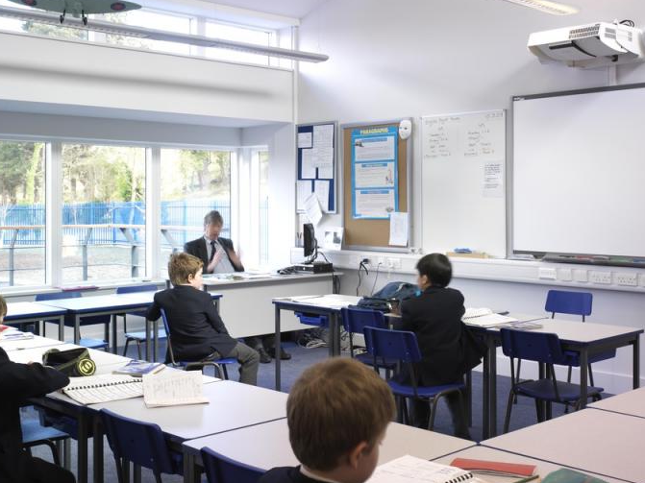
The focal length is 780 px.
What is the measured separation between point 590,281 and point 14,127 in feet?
17.4

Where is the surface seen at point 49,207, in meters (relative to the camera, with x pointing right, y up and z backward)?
(-2.72, 0.34, -7.77)

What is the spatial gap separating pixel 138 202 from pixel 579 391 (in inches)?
218

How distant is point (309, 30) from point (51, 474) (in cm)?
658

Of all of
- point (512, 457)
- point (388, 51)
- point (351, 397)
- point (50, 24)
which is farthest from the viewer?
point (388, 51)

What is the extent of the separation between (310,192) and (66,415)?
5692mm

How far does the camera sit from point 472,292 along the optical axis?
22.8 ft

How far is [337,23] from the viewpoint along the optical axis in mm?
8137

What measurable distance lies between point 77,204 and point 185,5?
2300mm

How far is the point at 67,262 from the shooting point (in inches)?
312

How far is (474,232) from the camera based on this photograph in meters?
6.92

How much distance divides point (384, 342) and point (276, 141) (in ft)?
15.6

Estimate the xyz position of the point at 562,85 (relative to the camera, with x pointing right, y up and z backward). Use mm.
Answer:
(1916, 1245, -6225)

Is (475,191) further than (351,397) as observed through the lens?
Yes

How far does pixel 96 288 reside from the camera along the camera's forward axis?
7.29 metres

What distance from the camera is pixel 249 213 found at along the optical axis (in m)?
9.40

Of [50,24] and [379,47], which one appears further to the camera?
[379,47]

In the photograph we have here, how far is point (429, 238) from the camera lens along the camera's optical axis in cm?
732

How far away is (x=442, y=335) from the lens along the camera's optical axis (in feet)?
14.7

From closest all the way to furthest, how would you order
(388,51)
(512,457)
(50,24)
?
(512,457), (50,24), (388,51)

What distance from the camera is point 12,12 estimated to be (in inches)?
219

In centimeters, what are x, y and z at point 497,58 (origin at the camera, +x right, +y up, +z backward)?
(150, 158, -669)

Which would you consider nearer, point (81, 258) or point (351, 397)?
point (351, 397)
